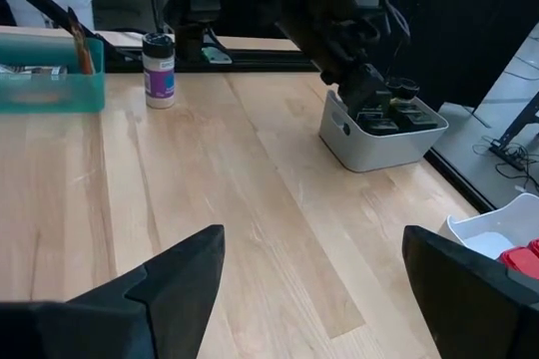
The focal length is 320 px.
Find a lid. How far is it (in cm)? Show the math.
Position in the image: (158, 48)
Opposite edges: (143, 45), (173, 45)
Size in the image = 173 - 143 = 30 px
Actual size ≈ 4.4 cm
Distance from the camera = focal length × actual size / size in the image = 320 × 4.4 / 30 = 46.9 cm
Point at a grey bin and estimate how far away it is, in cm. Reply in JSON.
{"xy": [366, 153], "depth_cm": 50.9}
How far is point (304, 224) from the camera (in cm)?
43.8
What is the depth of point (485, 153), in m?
2.457
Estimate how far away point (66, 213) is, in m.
0.373
